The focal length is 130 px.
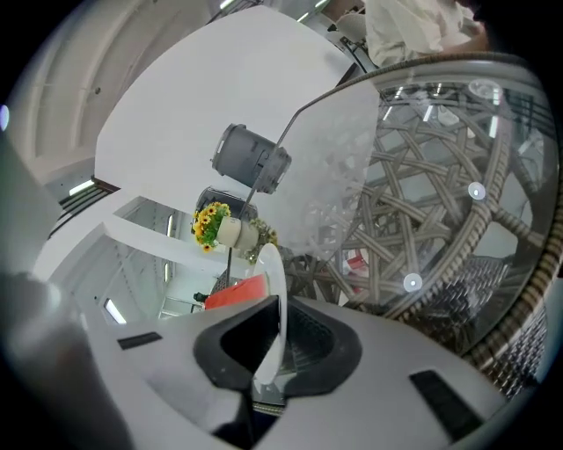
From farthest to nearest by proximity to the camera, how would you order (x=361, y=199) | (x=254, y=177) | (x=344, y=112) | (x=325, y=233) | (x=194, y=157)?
(x=194, y=157) > (x=254, y=177) > (x=344, y=112) > (x=325, y=233) > (x=361, y=199)

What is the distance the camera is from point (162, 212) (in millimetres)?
2920

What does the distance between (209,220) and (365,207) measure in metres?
0.432

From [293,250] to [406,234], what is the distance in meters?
0.129

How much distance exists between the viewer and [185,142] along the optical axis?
4.674ft

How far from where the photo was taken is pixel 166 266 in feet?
12.118

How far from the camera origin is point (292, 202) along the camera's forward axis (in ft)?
0.737

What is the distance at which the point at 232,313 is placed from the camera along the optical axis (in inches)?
2.90

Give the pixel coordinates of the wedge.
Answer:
(235,292)

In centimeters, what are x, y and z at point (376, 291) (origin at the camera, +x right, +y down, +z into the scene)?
(6.3, 4.2, 7.3)

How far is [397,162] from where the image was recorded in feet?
0.278

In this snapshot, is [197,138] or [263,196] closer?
[263,196]

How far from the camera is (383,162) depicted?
0.320 ft

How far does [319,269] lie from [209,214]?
1.338 feet

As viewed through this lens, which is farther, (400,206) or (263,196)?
(263,196)

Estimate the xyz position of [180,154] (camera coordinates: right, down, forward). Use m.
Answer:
(-1.437, -1.064, 1.482)

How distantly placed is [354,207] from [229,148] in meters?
1.351

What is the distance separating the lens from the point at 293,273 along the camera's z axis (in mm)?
158
